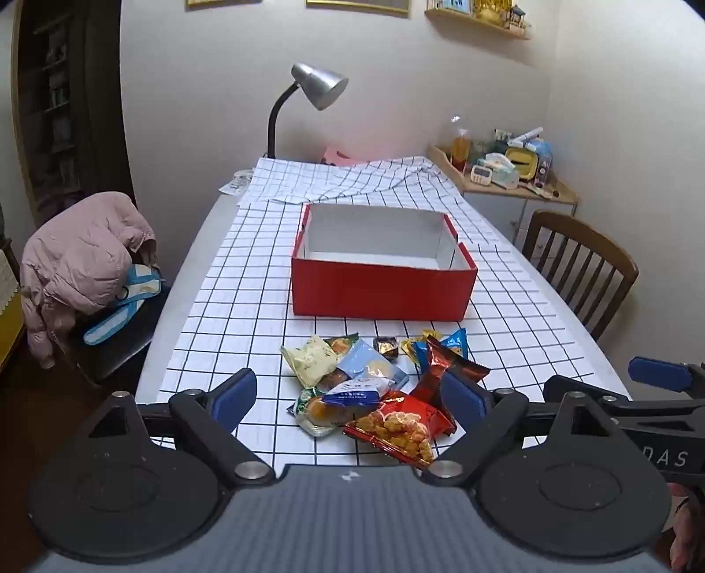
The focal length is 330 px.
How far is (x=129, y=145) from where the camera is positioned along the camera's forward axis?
3.368ft

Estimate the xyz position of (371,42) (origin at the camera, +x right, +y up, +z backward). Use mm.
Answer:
(83, 935, -963)

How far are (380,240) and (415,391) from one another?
1.215 ft

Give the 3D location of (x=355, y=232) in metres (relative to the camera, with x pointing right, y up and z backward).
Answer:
(0.013, 0.123, -0.659)

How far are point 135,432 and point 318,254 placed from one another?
62.4 centimetres

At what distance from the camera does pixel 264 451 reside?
33.5 cm

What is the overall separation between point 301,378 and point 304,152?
3.460 ft

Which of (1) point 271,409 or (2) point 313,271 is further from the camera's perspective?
(2) point 313,271

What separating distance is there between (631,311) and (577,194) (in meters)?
0.55

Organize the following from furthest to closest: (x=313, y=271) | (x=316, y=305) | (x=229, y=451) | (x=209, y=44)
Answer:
(x=209, y=44) > (x=316, y=305) > (x=313, y=271) > (x=229, y=451)

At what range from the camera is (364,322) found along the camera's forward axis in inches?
20.51

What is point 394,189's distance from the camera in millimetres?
1029

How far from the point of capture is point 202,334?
18.55 inches

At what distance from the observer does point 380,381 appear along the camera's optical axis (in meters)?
0.37

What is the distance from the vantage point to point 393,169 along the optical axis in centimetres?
110.1

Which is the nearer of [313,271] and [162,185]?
[313,271]

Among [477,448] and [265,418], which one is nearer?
[477,448]

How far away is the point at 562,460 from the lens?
53mm

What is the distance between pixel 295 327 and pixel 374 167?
805mm

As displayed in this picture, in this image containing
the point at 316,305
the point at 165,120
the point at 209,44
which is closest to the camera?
the point at 316,305

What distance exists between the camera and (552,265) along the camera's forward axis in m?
1.05

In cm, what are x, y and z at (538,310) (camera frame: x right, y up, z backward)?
(36.9, -3.2, -56.9)

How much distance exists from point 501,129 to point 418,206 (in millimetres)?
735
